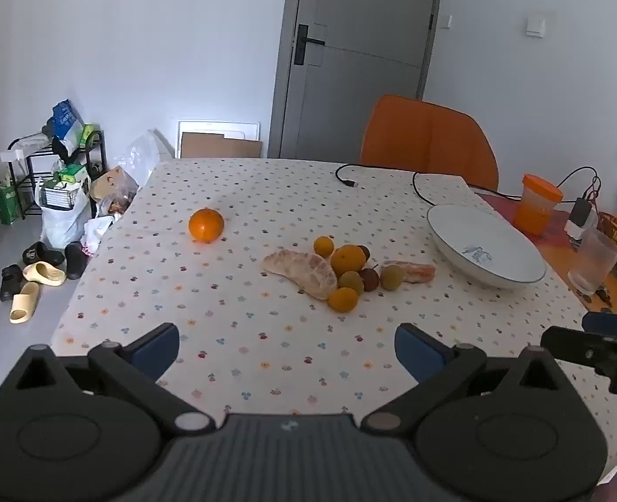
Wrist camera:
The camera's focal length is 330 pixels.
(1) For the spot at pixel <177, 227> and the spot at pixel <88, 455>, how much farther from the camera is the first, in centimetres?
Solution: 36.3cm
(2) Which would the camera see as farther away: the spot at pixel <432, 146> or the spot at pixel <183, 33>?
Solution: the spot at pixel <183, 33>
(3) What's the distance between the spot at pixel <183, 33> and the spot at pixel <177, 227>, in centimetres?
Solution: 154.1cm
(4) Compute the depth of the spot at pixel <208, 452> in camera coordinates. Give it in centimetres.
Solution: 4.8cm
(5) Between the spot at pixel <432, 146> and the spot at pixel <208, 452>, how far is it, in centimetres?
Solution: 101.7cm
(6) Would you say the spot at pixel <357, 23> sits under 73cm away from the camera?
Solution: no
